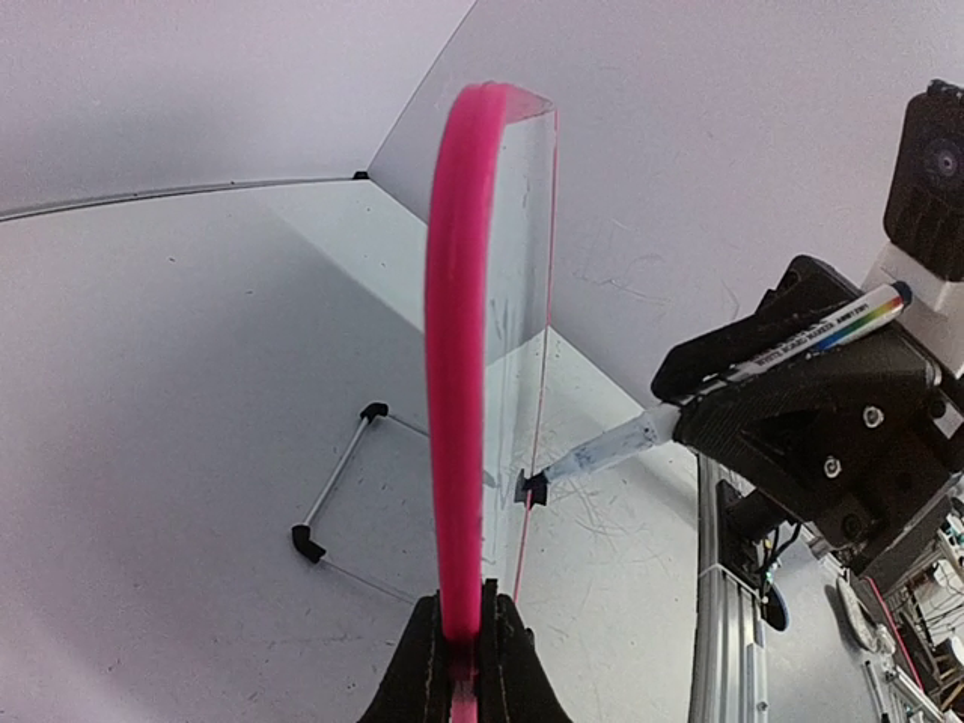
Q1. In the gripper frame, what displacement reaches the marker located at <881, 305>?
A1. 12.1 centimetres right, 4.9 centimetres up, 4.9 centimetres forward

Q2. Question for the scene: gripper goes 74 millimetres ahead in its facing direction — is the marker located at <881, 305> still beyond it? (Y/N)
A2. N

